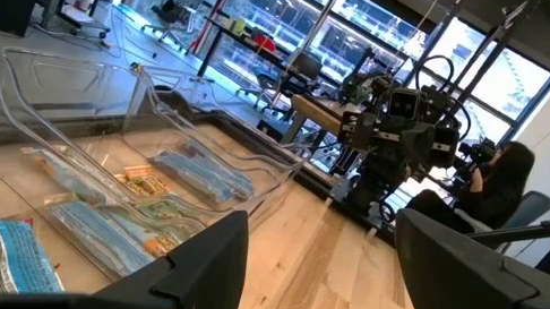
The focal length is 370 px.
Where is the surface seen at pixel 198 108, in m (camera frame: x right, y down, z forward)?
(-0.160, -0.098, 0.786)

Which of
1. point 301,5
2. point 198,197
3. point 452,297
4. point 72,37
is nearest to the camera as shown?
point 452,297

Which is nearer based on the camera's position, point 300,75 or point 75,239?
point 75,239

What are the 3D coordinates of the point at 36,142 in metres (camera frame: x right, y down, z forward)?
(-0.267, -0.014, 0.421)

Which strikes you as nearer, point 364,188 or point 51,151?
point 51,151

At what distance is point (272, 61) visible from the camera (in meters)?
4.281

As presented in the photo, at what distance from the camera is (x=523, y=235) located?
665 millimetres

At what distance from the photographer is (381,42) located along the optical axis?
433.0cm

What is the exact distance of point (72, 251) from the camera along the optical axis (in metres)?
0.314

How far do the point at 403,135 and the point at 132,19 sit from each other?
5185 millimetres

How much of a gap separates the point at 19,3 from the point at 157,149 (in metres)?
3.342

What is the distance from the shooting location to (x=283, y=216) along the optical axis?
23.49 inches

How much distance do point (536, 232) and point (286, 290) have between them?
0.532 m

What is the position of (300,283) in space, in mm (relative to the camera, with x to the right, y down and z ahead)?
(32, 160, 450)

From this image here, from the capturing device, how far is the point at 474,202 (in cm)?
222.6

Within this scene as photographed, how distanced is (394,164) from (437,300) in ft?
2.155

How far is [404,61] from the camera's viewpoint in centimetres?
430.6

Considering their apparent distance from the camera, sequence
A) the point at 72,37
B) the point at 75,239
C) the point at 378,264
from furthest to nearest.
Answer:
1. the point at 72,37
2. the point at 378,264
3. the point at 75,239

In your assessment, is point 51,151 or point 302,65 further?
point 302,65

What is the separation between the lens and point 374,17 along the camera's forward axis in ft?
14.147

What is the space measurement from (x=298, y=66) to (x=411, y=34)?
140.0 cm

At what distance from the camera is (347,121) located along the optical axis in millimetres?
623

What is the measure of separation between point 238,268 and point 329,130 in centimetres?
202.2
